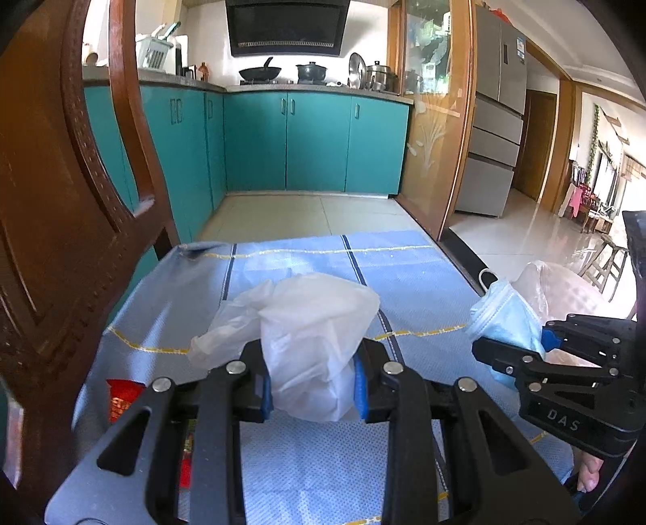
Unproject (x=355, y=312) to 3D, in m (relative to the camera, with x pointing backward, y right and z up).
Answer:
(-0.091, 0.016, -0.020)

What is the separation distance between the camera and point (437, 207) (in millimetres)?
1309

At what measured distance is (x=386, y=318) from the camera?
0.795ft

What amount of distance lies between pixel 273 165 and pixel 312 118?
426 mm

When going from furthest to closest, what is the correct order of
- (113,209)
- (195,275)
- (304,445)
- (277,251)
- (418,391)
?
(277,251), (195,275), (113,209), (304,445), (418,391)

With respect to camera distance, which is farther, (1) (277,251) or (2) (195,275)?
(1) (277,251)

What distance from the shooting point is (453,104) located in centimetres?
99.4

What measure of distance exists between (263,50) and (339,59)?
0.636 metres

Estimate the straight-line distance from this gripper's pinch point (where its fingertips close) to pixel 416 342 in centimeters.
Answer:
14.0

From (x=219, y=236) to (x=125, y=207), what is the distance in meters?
1.075

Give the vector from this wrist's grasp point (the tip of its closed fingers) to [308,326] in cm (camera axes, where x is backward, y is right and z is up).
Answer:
(4.5, -0.1, 1.1)

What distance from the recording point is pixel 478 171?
1.539 metres

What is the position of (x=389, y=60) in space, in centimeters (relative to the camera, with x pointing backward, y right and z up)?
(-156.3, 66.1, 173.9)

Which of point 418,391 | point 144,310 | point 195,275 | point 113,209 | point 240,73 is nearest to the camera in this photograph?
point 418,391

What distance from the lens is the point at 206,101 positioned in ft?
3.366

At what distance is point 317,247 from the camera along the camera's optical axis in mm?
358

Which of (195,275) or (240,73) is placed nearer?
(195,275)

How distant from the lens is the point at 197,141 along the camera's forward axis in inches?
40.20

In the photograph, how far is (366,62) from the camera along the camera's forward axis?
160.3 cm

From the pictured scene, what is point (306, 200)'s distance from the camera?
168.5 cm

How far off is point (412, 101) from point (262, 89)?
40.74 inches

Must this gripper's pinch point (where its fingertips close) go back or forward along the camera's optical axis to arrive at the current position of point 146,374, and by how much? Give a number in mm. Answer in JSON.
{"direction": "forward", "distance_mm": 43}

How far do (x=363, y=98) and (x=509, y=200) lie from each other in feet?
8.380

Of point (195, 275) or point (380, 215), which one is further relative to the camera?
point (380, 215)

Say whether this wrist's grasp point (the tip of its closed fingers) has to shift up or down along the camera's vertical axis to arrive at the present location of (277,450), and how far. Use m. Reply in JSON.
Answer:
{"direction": "down", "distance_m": 0.101}

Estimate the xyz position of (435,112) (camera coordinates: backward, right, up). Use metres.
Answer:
(-1.188, 0.752, 0.901)
